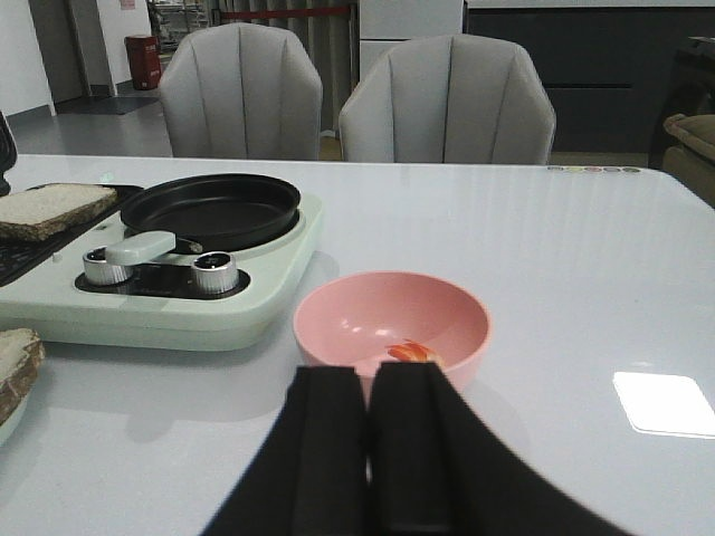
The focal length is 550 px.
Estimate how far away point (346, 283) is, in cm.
41.6
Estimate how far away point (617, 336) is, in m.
0.449
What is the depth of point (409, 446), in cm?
8.7
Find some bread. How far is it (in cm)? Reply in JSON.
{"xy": [34, 214], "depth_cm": 51.4}
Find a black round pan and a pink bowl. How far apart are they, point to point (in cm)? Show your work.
Black round pan: pixel (231, 211), depth ≈ 55.9 cm
Pink bowl: pixel (353, 317), depth ≈ 41.9 cm
Difference across the image ≈ 15.5 cm
Depth difference = 55.9 − 41.9 = 14.0 cm
Straight-line distance = √(difference across the image² + depth difference²) = √(15.5² + 14.0²) = 20.9 cm
